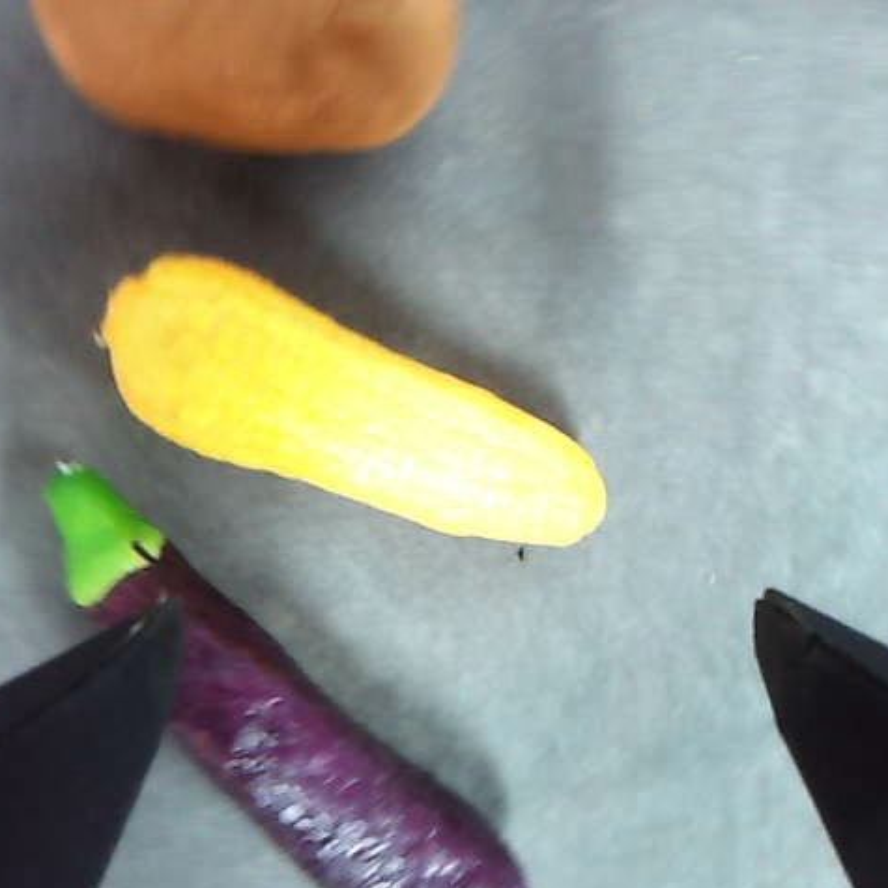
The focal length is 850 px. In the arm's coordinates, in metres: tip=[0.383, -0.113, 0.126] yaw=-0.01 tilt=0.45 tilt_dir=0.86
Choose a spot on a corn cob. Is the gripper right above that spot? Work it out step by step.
Corn cob: pixel (350, 417)
Spot straight below the gripper: (352, 538)
Gap right in the picture ≈ -0.006 m
Gap up in the picture ≈ 0.034 m
Picture right, in the arm's axes = (cos(yaw), sin(yaw)) = (cos(-0.01), sin(-0.01)) = (1.000, -0.010)
Picture up, in the arm's axes = (-sin(yaw), cos(yaw)) = (0.010, 1.000)
Move = gap right × picture right + gap up × picture up = -0.006 × (1.000, -0.010) + 0.034 × (0.010, 1.000) = (-0.006, 0.034) m
Target = tip + move = (0.383, -0.113) + (-0.006, 0.034) = (0.377, -0.079) m
Distance to move = √((-0.006)² + 0.034²) = 0.035 m
Lined up (within 0.02 m)? 0.035 ≥ 0.02, so no
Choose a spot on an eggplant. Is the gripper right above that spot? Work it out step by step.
Eggplant: pixel (292, 750)
Spot straight below the gripper: (352, 538)
Gap right in the picture ≈ -0.021 m
Gap up in the picture ≈ -0.046 m
Picture right, in the arm's axes = (cos(yaw), sin(yaw)) = (cos(-0.01), sin(-0.01)) = (1.000, -0.010)
Picture up, in the arm's axes = (-sin(yaw), cos(yaw)) = (0.010, 1.000)
Move = gap right × picture right + gap up × picture up = -0.021 × (1.000, -0.010) + (-0.046) × (0.010, 1.000) = (-0.021, -0.046) m
Target = tip + move = (0.383, -0.113) + (-0.021, -0.046) = (0.362, -0.159) m
Distance to move = √((-0.021)² + (-0.046)²) = 0.051 m
Lined up (within 0.02 m)? 0.051 ≥ 0.02, so no
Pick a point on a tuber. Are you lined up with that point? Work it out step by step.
Tuber: pixel (255, 64)
Spot straight below the gripper: (352, 538)
Gap right in the picture ≈ -0.028 m
Gap up in the picture ≈ 0.107 m
Picture right, in the arm's axes = (cos(yaw), sin(yaw)) = (cos(-0.01), sin(-0.01)) = (1.000, -0.010)
Picture up, in the arm's axes = (-sin(yaw), cos(yaw)) = (0.010, 1.000)
Move = gap right × picture right + gap up × picture up = -0.028 × (1.000, -0.010) + 0.107 × (0.010, 1.000) = (-0.027, 0.107) m
Target = tip + move = (0.383, -0.113) + (-0.027, 0.107) = (0.356, -0.006) m
Distance to move = √((-0.027)² + 0.107²) = 0.110 m
Lined up (within 0.02 m)? 0.110 ≥ 0.02, so no
